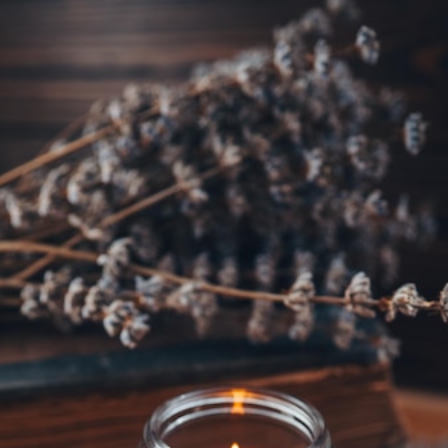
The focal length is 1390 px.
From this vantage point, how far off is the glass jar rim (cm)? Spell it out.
forty-four centimetres
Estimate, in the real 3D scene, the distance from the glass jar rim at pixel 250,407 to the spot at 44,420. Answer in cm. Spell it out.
seven centimetres
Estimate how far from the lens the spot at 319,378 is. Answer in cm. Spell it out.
forty-eight centimetres
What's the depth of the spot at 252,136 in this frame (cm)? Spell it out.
forty-five centimetres
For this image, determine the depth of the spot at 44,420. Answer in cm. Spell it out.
forty-seven centimetres
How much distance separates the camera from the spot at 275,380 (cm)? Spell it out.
forty-eight centimetres
